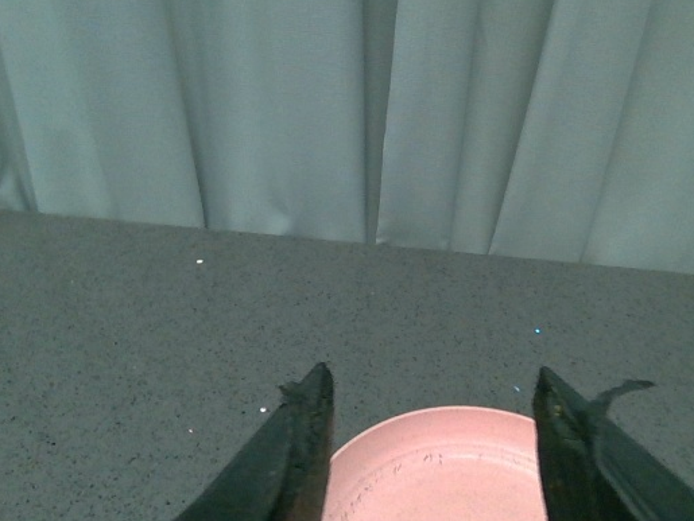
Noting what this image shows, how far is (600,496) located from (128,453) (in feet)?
1.196

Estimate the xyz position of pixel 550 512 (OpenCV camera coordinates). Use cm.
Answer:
(3.5, 4.3, 8.9)

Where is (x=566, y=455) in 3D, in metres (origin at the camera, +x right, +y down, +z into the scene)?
(0.034, 0.030, 0.080)

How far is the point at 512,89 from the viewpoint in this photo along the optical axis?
0.509 metres

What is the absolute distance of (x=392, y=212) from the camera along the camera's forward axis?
58.5 centimetres

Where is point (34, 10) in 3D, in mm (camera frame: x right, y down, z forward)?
(-296, -237, 536)

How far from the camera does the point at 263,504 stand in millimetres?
65

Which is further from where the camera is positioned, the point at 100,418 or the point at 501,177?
the point at 501,177

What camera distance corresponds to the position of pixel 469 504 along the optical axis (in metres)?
0.329

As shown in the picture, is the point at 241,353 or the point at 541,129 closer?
the point at 241,353

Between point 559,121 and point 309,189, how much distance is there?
26.3 centimetres

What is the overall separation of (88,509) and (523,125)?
467 millimetres

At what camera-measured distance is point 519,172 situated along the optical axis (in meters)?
0.535

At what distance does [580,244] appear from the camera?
1.888 feet

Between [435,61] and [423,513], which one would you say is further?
[435,61]

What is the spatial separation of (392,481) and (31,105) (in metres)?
0.538

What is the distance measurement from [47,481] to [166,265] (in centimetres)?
25.5

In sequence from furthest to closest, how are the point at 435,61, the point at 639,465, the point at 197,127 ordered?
the point at 197,127, the point at 435,61, the point at 639,465

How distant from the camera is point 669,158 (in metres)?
0.516

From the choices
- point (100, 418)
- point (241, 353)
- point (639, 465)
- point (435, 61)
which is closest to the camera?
point (639, 465)

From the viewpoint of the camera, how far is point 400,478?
1.118 ft

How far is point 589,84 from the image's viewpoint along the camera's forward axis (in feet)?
1.574

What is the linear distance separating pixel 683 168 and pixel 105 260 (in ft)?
1.955
